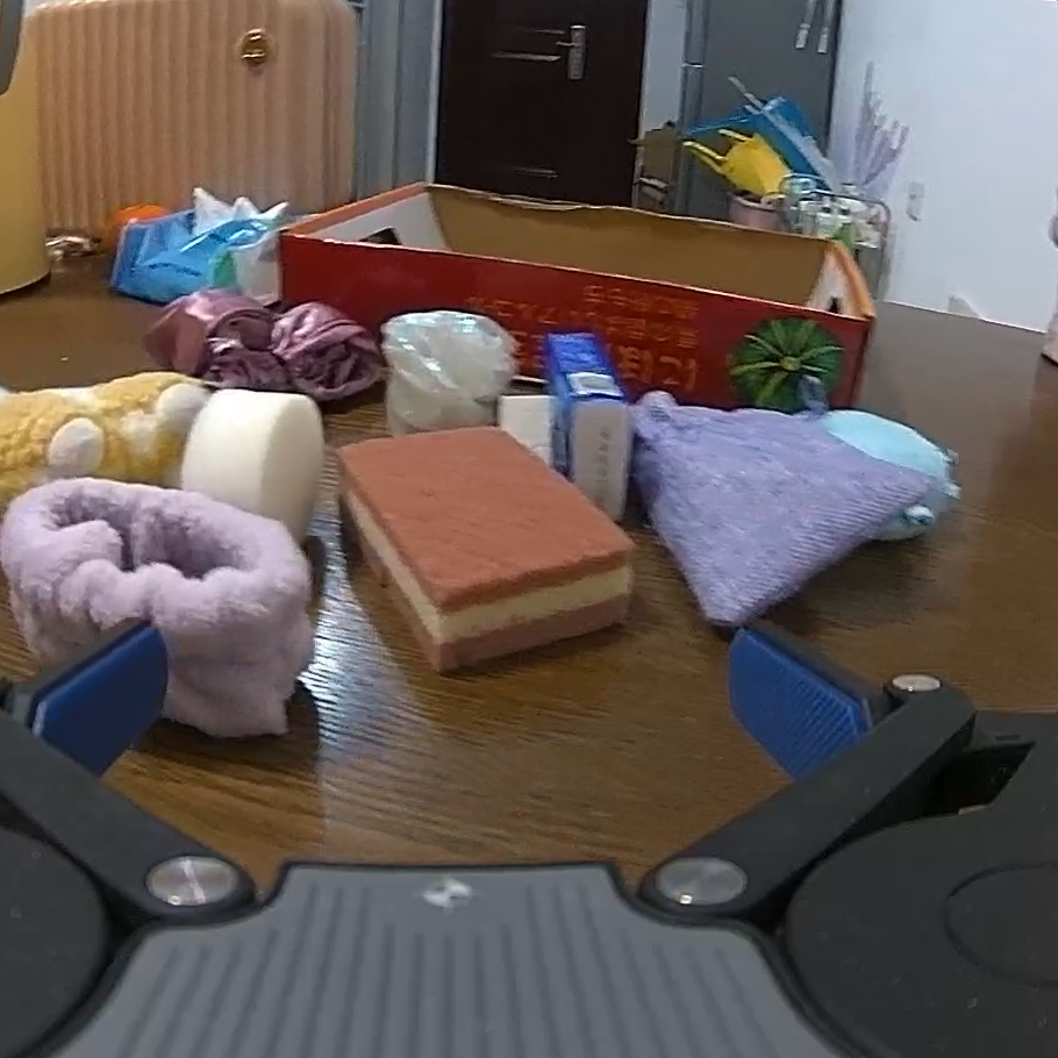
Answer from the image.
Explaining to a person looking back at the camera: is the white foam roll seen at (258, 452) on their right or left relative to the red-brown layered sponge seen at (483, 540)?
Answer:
right
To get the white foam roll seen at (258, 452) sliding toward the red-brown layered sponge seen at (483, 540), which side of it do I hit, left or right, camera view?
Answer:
left
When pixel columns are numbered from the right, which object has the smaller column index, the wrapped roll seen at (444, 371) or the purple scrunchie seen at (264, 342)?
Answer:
the wrapped roll
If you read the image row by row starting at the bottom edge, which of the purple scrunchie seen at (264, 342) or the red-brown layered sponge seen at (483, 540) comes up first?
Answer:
the red-brown layered sponge
